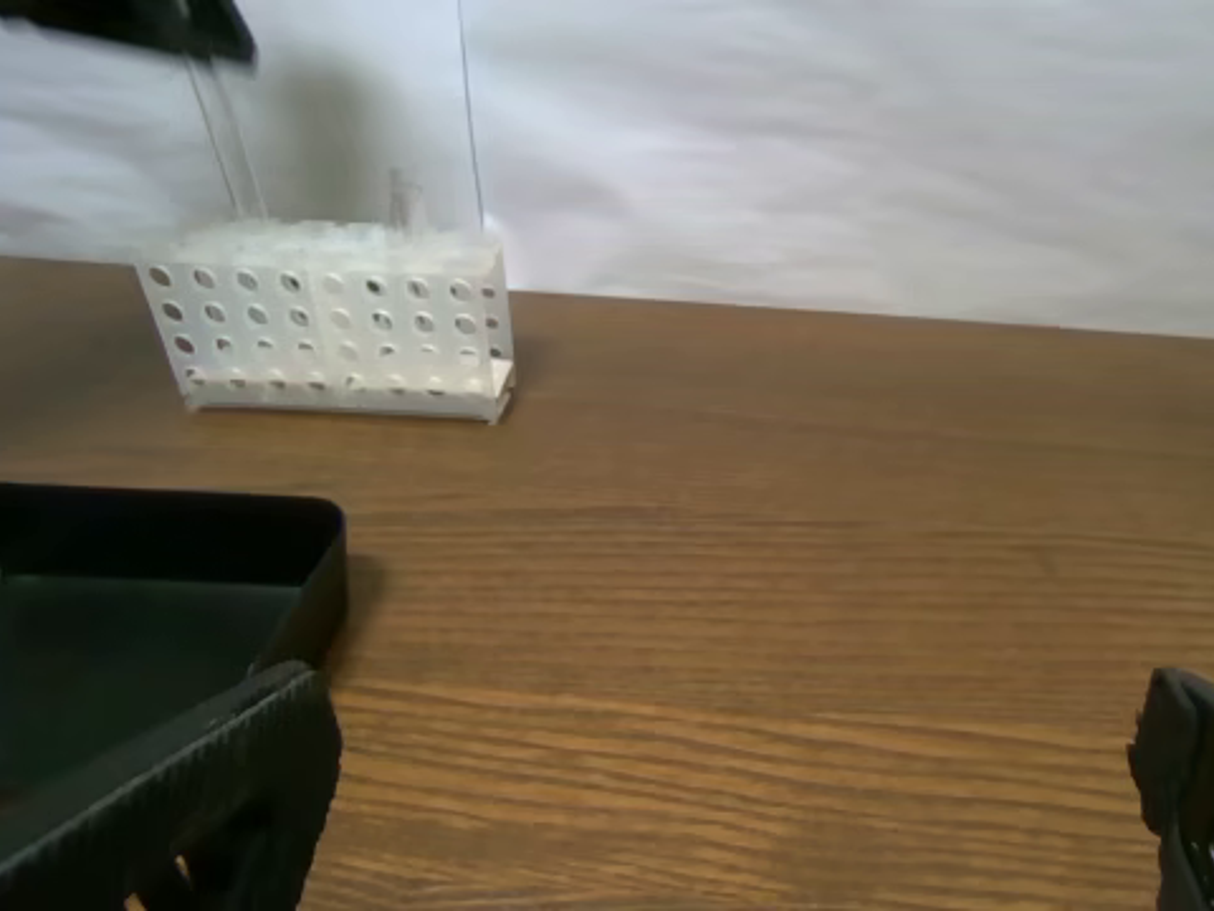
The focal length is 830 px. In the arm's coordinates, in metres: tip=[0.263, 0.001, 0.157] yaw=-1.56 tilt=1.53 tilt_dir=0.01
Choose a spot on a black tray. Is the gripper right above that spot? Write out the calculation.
Black tray: at (165, 590)
Spot straight below the gripper: below the image
Error right in the image: about -0.236 m
Error up in the image: about 0.196 m
Image right, in the arm's axes = (cos(yaw), sin(yaw)) = (cos(-1.56), sin(-1.56)) = (0.011, -1.000)
Image up, in the arm's axes = (-sin(yaw), cos(yaw)) = (1.000, 0.011)
Move = error right * image right + error up * image up = -0.236 * (0.011, -1.000) + 0.196 * (1.000, 0.011) = (0.193, 0.238) m
Target = tip + move = (0.263, 0.001) + (0.193, 0.238) = (0.456, 0.239) m
Distance to move = sqrt(0.193^2 + 0.238^2) = 0.306 m
Lined up (within 0.02 m)? 0.306 >= 0.02, so no
